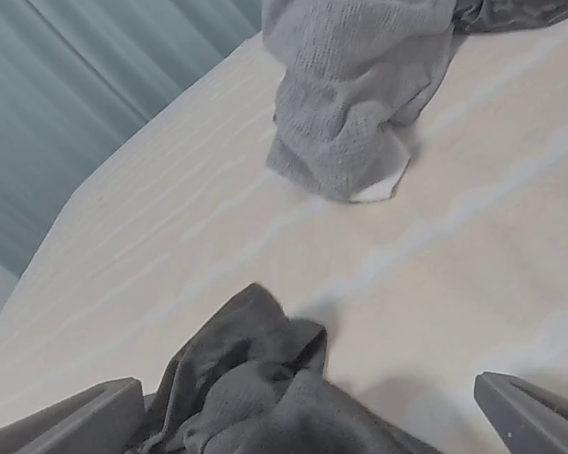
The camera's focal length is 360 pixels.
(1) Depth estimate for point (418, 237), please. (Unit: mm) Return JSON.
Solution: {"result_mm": 171}
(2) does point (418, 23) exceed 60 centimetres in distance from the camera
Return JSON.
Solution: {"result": false}
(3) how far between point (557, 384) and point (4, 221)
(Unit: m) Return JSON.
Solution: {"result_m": 2.463}
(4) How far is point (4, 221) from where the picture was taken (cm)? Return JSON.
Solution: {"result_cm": 184.8}
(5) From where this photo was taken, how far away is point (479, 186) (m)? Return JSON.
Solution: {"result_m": 0.165}
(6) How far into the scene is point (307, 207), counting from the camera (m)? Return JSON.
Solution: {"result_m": 0.244}
